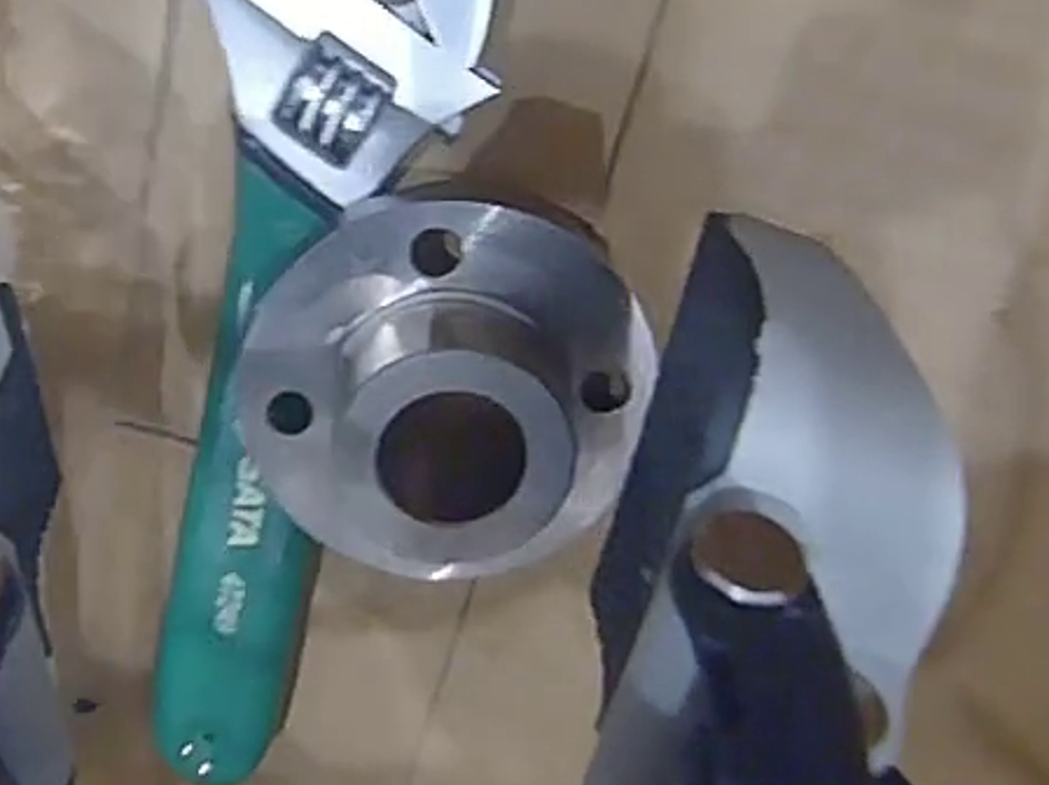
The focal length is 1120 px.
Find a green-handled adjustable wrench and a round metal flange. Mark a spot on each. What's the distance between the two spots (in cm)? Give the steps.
Green-handled adjustable wrench: pixel (337, 78), depth ≈ 13.9 cm
Round metal flange: pixel (452, 370), depth ≈ 12.2 cm
Offset across the image ≈ 3.7 cm
Depth offset = 13.9 - 12.2 = 1.7 cm
Straight-line distance = √(offset across the image² + depth offset²) = √(3.7² + 1.7²) = 4.1 cm
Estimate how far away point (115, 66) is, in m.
0.15
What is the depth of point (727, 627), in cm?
8.0
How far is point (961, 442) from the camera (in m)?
0.15
